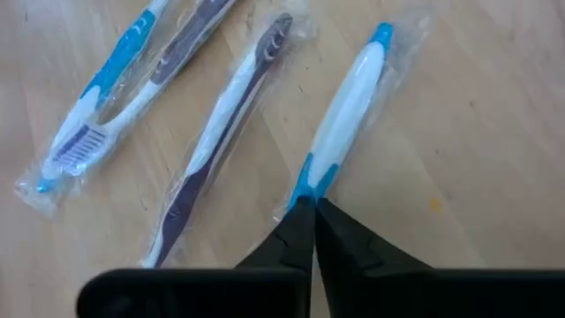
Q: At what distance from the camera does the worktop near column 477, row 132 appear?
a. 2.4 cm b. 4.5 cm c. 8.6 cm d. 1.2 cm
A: c.
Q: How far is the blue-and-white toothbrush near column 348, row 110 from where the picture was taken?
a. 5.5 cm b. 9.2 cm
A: b.
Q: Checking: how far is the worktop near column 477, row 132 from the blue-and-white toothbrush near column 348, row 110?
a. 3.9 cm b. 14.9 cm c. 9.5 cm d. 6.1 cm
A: a.
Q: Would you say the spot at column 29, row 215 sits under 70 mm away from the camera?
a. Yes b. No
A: b.
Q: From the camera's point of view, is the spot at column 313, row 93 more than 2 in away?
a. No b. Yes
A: b.
